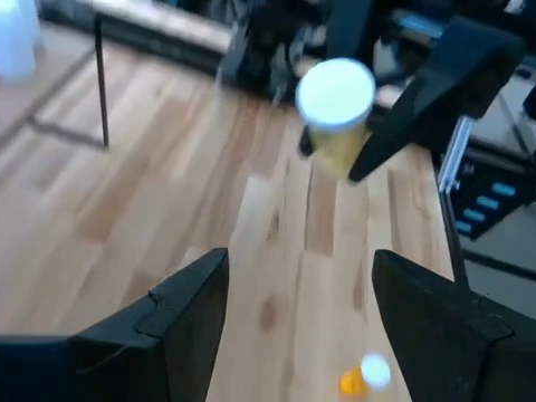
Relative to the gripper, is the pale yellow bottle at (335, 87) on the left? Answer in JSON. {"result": false}
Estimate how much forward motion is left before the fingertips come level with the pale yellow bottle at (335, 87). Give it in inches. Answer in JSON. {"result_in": 2.0}
